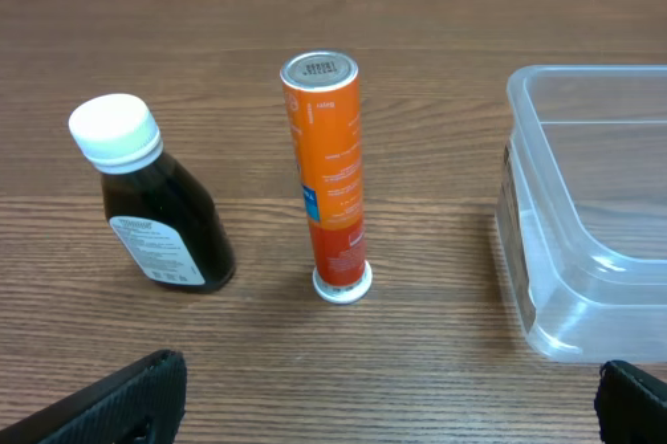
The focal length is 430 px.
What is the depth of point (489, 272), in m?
0.260
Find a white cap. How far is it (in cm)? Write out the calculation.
Location: (113, 125)
Opposite edges: (98, 97), (134, 169)
Size in pixels = √((134 − 98)² + (169 − 97)²) = 80 px
Actual size ≈ 3.3 cm
Distance = focal length × actual size / size in pixels = 430 × 3.3 / 80 = 17.7 cm
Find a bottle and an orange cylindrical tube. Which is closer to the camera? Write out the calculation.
Bottle: at (163, 220), depth ≈ 20.0 cm
Orange cylindrical tube: at (318, 74), depth ≈ 14.9 cm
Depths: 14.9 < 20.0
Closer to the camera: orange cylindrical tube
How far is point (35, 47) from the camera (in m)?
0.426
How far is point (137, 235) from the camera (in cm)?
20.8
